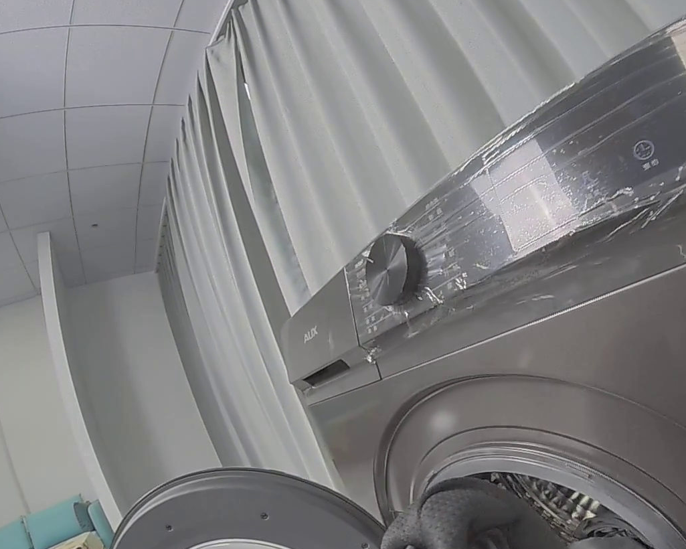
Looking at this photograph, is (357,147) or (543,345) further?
(357,147)

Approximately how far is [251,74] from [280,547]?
188.2cm

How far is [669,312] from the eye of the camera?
0.416 feet

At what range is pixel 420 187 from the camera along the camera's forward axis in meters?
0.928

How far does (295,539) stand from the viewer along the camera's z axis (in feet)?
1.149

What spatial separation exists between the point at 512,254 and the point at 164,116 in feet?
9.865

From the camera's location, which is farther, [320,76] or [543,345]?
[320,76]

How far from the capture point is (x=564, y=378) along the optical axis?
0.181m

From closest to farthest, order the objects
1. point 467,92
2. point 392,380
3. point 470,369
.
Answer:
1. point 470,369
2. point 392,380
3. point 467,92

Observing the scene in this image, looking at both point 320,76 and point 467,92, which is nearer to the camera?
point 467,92

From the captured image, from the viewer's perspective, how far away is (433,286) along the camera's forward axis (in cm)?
25.4

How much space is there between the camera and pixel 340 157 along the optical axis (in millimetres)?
1167

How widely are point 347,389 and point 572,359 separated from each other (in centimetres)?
26.8

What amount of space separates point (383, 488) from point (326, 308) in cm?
23.8

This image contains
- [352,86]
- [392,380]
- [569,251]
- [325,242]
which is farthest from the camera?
[325,242]

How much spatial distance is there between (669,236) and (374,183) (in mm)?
999

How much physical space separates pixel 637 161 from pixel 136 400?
14.290 feet

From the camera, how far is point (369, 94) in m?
1.036

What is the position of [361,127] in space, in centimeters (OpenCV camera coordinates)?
(4.4, -47.4, 112.2)

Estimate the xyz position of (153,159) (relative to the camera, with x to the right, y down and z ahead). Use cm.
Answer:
(-161.0, -99.3, 288.7)

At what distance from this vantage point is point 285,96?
1424mm

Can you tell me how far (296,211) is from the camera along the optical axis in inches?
54.63

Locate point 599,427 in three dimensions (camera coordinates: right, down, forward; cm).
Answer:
(16.2, 9.5, 16.7)
